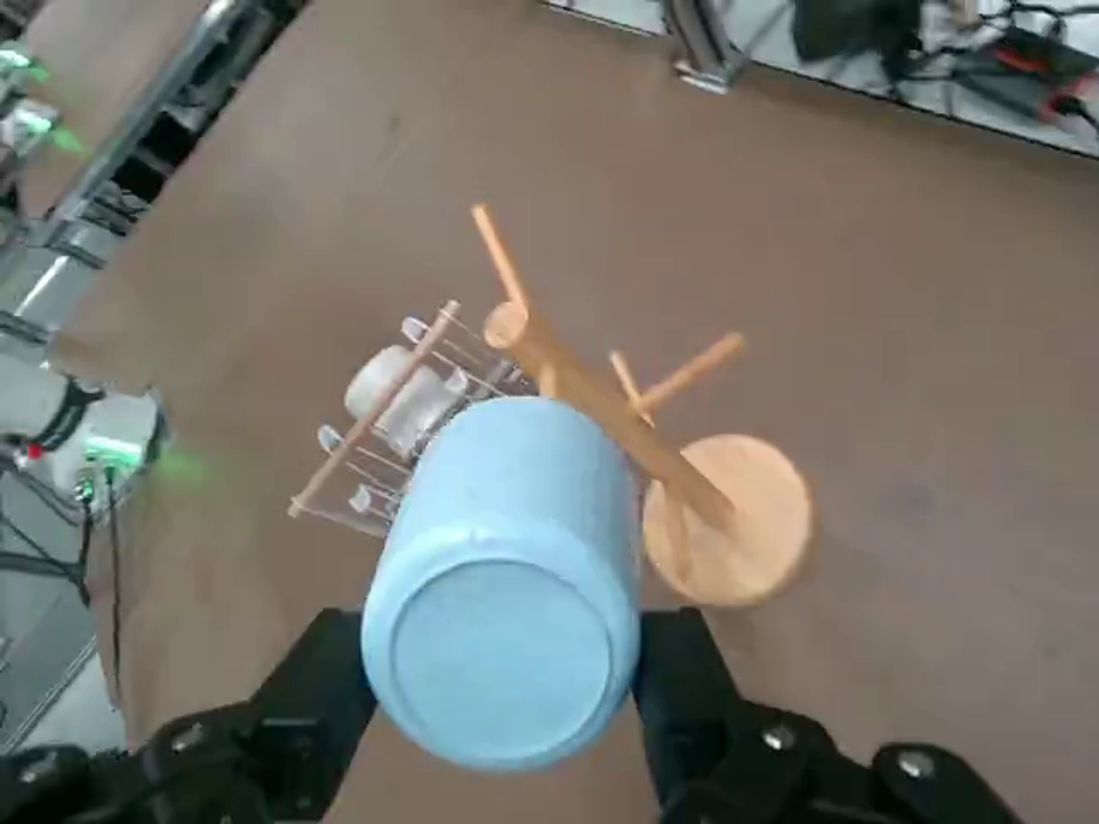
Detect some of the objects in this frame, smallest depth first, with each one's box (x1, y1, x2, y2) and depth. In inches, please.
wooden mug tree: [472, 206, 812, 606], 21.9 in
dish rack: [288, 300, 537, 537], 25.3 in

